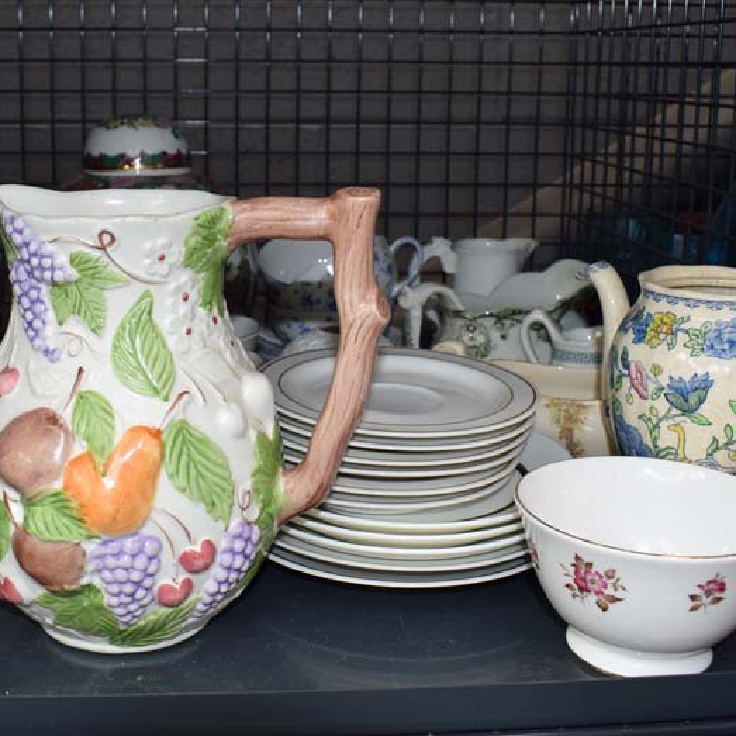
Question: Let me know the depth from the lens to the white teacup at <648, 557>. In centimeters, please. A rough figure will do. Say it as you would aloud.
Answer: sixty-nine centimetres

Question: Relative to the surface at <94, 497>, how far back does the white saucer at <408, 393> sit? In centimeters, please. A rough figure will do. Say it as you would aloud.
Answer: eighteen centimetres

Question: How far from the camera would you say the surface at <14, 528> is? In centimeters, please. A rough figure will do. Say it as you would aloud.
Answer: seventy-two centimetres

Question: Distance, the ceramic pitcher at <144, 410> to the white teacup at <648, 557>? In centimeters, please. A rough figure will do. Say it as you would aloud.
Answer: twenty-two centimetres

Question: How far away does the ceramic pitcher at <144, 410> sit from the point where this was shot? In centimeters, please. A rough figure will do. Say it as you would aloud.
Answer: seventy-two centimetres

